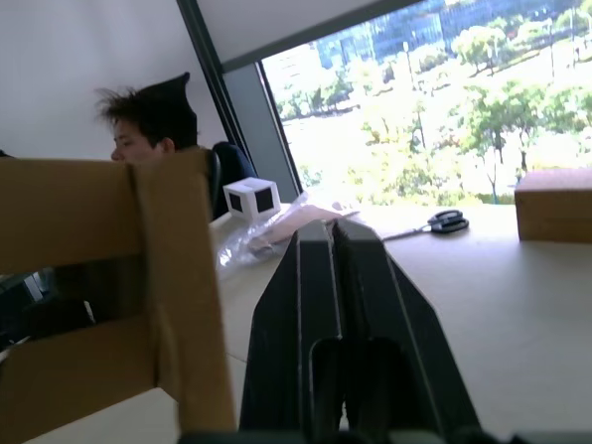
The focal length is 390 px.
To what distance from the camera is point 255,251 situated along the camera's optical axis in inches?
25.79

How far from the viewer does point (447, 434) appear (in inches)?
2.51

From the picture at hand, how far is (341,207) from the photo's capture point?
0.72 meters

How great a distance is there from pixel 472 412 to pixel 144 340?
4.34 inches

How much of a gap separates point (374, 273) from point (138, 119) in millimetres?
959

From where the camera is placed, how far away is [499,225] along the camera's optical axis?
48.2cm

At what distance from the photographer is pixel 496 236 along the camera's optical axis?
1.518 feet

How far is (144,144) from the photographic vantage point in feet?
3.02

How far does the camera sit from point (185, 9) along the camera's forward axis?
3.357 ft

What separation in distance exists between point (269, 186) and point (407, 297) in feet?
2.33

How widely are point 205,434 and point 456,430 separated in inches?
1.62

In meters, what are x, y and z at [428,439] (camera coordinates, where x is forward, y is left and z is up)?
(0.061, -0.021, -0.035)

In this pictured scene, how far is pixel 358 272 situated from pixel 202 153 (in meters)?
0.07

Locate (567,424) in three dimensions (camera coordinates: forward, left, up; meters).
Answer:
(0.242, -0.172, -0.128)

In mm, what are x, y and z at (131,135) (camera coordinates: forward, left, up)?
(914, 390, 205)

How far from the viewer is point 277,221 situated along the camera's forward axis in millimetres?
677

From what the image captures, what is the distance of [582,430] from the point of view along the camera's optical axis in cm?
23.2
